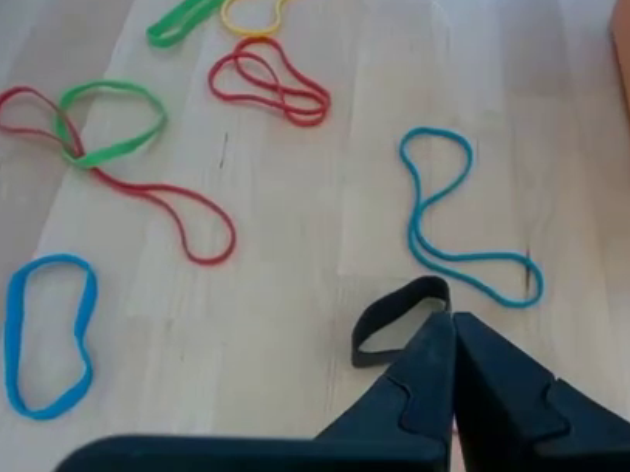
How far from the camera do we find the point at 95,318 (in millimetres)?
235

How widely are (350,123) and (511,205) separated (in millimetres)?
102

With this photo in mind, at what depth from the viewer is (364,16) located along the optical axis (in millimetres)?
329

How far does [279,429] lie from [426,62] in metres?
0.231

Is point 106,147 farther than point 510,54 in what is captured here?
No

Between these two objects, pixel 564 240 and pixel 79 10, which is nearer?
pixel 564 240

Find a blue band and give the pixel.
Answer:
(415, 236)

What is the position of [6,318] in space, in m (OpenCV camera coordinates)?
(-0.131, 0.036, 0.235)

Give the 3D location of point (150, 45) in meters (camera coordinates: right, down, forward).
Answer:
(-0.094, -0.111, 0.312)

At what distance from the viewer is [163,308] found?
0.776 feet

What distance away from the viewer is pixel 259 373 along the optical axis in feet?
0.730

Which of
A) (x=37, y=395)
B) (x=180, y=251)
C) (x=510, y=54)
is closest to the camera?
(x=37, y=395)

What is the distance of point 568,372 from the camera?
0.220m

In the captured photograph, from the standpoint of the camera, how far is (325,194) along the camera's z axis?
0.266 meters

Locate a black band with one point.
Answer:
(395, 313)

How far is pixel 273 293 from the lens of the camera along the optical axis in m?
0.240

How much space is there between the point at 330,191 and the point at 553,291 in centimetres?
12.6

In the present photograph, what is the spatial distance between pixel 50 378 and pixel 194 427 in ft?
0.209

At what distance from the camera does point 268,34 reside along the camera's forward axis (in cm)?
31.9
